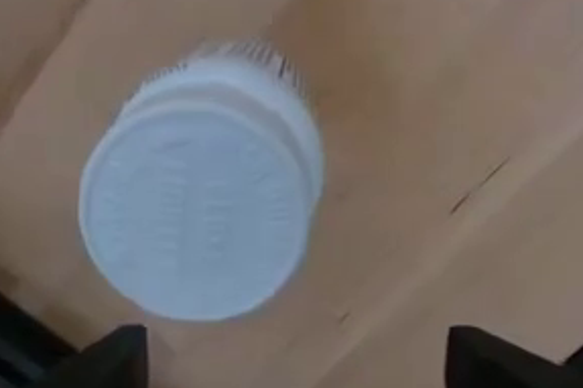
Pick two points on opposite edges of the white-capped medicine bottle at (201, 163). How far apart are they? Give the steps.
Physical span ≈ 5.9 cm
Opposite edges: (201, 51), (201, 319)
Span in pixels = 319 - 51 = 268 px
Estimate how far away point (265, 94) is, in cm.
13.6
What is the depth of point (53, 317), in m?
0.249
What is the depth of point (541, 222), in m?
0.216
